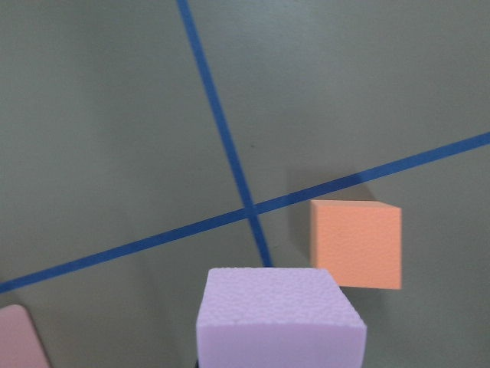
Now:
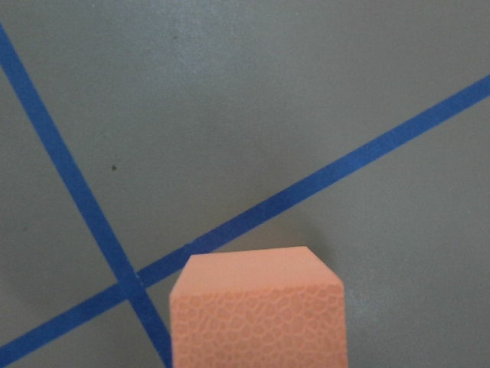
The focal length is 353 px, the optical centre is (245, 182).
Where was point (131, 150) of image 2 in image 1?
[263, 138]
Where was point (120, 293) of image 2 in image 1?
[244, 214]
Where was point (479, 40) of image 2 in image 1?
out of view
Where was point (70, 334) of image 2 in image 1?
[213, 231]
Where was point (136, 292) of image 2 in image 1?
[252, 215]
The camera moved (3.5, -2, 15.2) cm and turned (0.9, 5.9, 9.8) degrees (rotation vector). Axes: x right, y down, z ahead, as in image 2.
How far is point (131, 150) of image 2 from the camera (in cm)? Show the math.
In image 1: (263, 138)
Lens distortion: small
Corrected for the turn = (263, 138) rotated by (-0.9, -5.9, -9.8) degrees = (220, 144)
Disparity in x = 220 - 131 = 89 px
Pixels from centre = 220 - 245 = -25 px
Depth = (focal length * move right - pixels from centre * move ahead) / disparity = (353 * 3.5 - (-25) * 15.2) / 89 = (1235.5 - (-380)) / 89 = 1615.5 / 89 = 18.2 cm
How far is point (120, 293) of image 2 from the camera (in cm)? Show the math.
In image 1: (244, 214)
Lens distortion: small
Corrected for the turn = (244, 214) rotated by (-0.9, -5.9, -9.8) degrees = (214, 223)
Disparity in x = 214 - 120 = 94 px
Pixels from centre = 214 - 245 = -31 px
Depth = (focal length * move right - pixels from centre * move ahead) / disparity = (353 * 3.5 - (-31) * 15.2) / 94 = (1235.5 - (-471.2)) / 94 = 1706.7 / 94 = 18.2 cm
